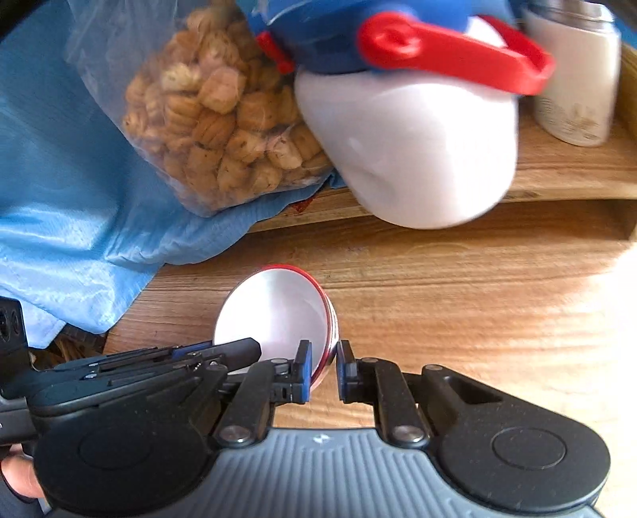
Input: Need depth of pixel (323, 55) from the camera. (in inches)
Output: I'd estimate 3.3 inches.
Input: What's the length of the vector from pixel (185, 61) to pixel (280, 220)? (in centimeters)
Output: It comes to 13.7 centimeters.
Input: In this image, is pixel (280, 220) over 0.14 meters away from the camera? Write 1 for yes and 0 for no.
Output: 1
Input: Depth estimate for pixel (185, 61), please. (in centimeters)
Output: 12.5 centimeters from the camera.
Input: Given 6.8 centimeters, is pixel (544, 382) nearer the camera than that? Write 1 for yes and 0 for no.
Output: 0
